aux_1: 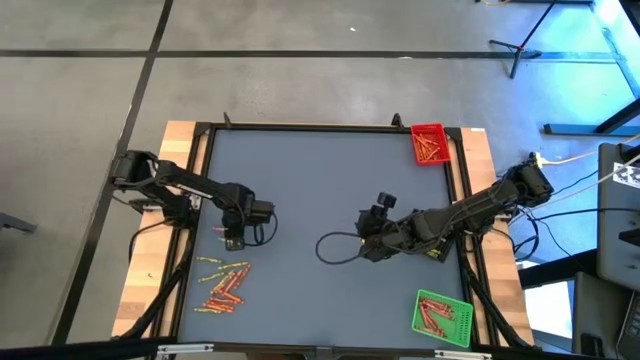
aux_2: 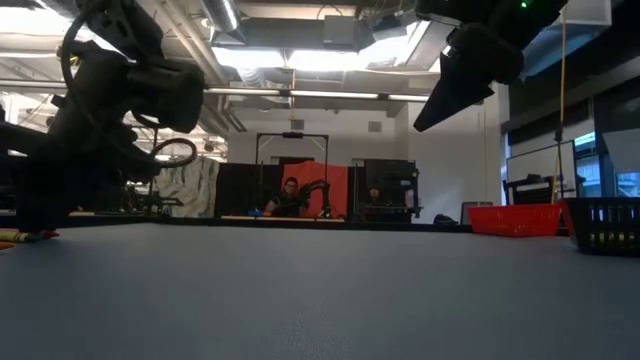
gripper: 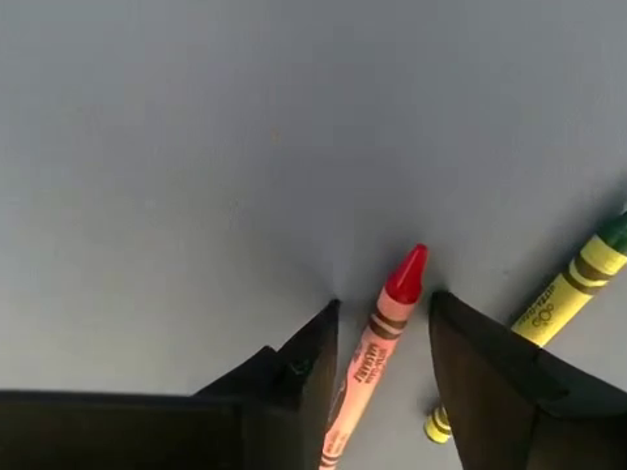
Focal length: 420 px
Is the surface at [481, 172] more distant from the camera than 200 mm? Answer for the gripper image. No.
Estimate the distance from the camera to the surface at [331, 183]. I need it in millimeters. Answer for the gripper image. 78
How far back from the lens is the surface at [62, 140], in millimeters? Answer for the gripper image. 75
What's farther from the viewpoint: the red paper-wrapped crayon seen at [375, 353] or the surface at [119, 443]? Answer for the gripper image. red paper-wrapped crayon seen at [375, 353]
